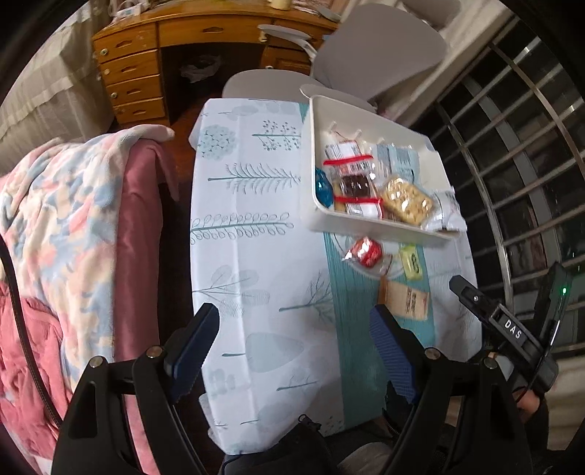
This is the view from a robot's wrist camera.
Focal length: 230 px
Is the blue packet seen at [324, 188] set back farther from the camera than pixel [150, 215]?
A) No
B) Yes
A

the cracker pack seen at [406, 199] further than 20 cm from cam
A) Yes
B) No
A

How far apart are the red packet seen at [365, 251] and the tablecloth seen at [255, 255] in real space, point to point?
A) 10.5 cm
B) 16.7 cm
B

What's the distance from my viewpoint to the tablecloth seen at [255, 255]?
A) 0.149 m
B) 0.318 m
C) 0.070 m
B

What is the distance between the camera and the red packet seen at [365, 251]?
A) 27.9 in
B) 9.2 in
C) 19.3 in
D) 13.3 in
D

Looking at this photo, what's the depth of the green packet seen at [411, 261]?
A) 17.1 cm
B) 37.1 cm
B

